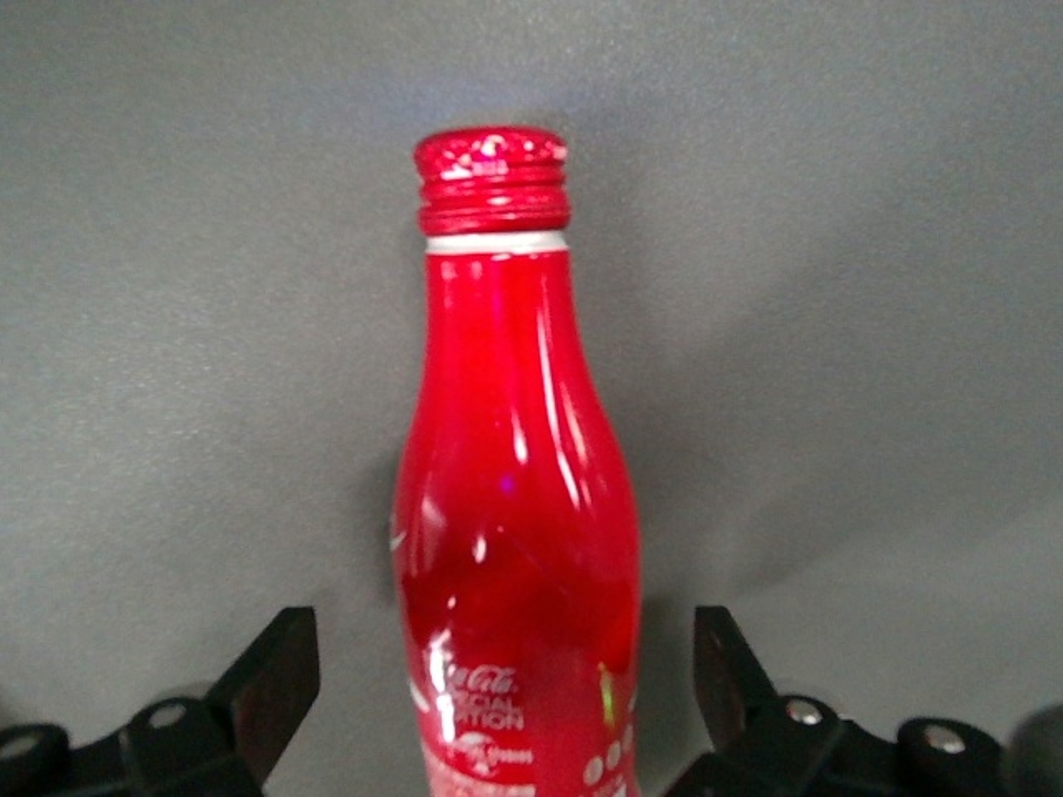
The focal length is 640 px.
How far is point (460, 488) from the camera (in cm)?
12.5
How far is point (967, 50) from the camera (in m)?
0.14
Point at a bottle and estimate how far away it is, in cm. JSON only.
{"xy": [515, 532], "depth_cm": 12.4}
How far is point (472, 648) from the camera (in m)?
0.13
